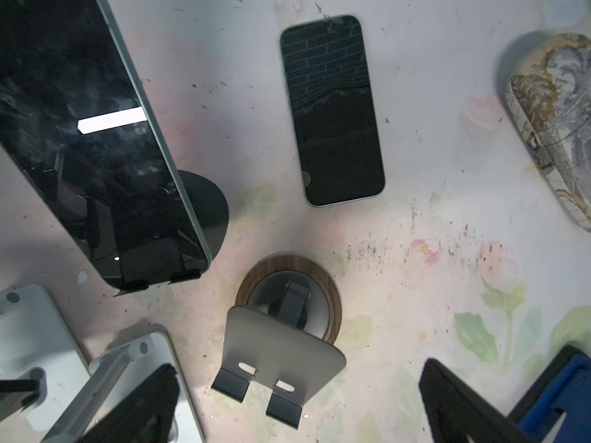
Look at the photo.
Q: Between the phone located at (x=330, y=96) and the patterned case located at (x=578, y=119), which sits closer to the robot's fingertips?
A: phone
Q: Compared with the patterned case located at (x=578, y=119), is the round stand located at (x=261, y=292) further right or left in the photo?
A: left
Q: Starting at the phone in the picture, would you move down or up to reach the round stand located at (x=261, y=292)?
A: down
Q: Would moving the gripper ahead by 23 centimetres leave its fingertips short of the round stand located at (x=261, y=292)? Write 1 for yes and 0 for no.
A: 0
